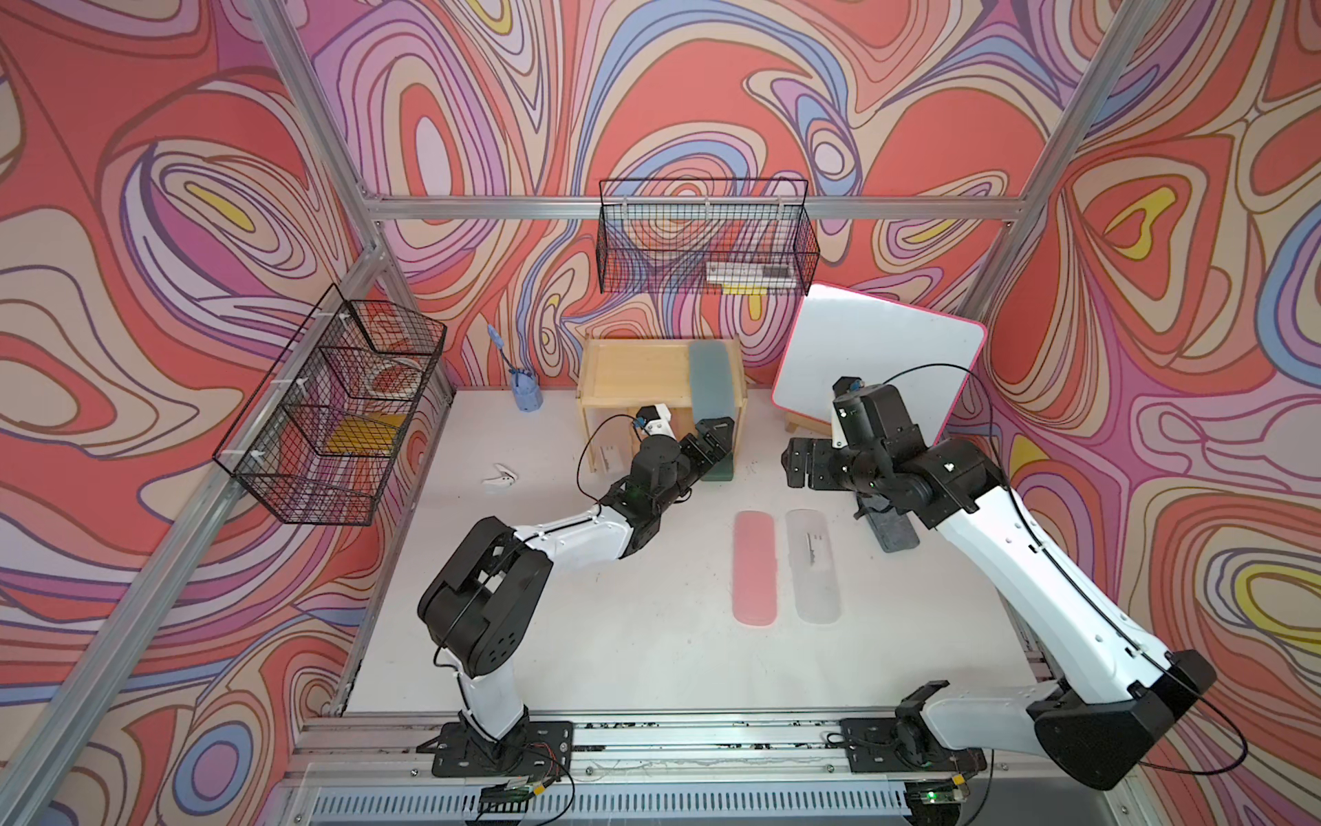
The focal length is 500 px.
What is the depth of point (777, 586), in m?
0.915
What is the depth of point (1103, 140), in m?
0.773
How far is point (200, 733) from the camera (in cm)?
60.2
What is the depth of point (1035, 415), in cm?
90.9
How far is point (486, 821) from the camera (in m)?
0.704
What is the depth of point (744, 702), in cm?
79.6
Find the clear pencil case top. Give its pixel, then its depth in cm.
(814, 577), 92.4 cm
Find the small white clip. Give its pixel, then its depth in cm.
(506, 478), 104.4 cm
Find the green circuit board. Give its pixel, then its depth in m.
(513, 794), 0.714 m
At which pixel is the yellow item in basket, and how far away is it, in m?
(367, 436), 0.732 m
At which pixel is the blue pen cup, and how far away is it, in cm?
(527, 385), 113.0 cm
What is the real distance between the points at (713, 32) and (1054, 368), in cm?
77.3
